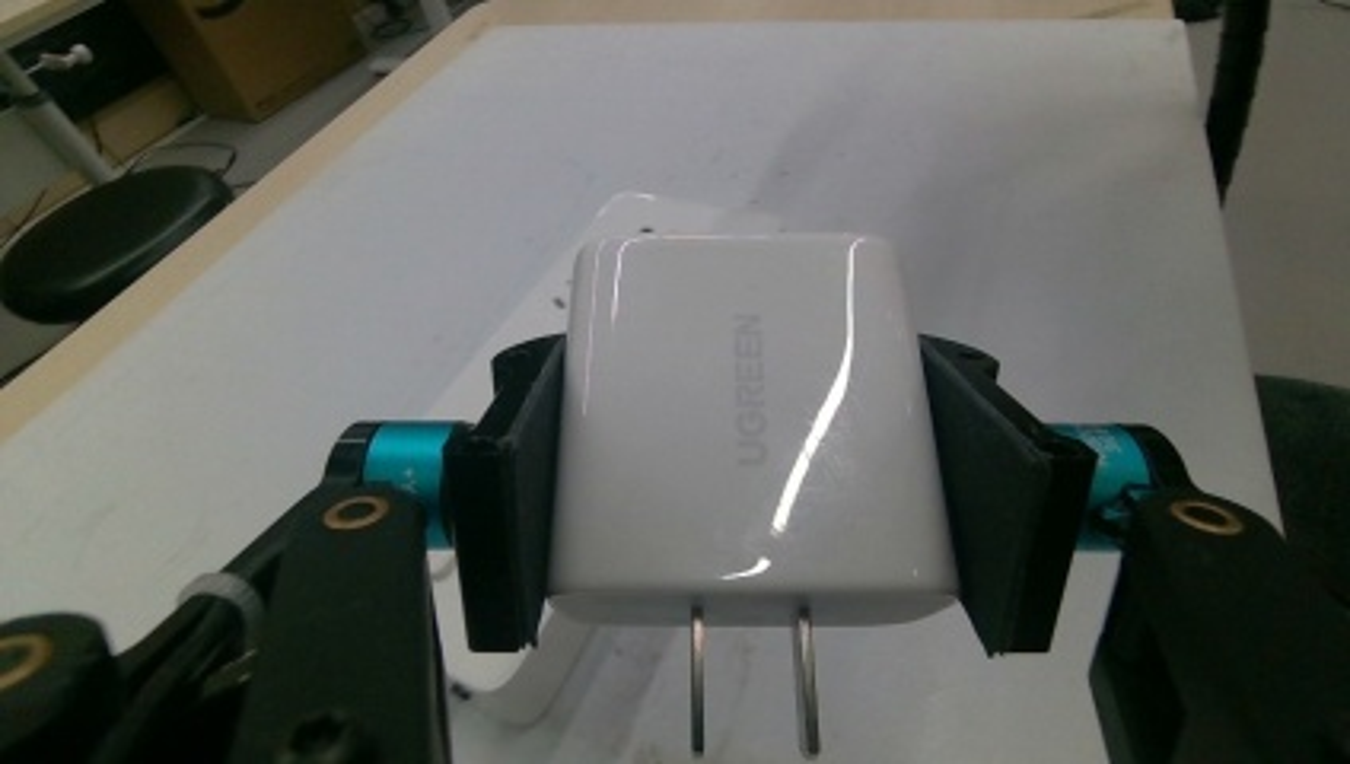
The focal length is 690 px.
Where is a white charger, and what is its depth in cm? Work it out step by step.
Pixel: (753, 514)
Edges: (558, 495), (940, 495)
Apparent size = 940 − 558 = 382 px
Real size ≈ 5.1 cm
Depth = focal length × real size / apparent size = 690 × 5.1 / 382 = 9.2 cm
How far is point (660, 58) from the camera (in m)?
0.492
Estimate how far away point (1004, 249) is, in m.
0.304
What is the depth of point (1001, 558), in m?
0.079
